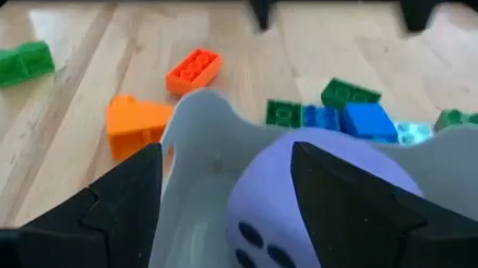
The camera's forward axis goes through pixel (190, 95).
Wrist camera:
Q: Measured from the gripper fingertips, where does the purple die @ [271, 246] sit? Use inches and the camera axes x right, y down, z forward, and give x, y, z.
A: [1.1, 2.1, 2.3]
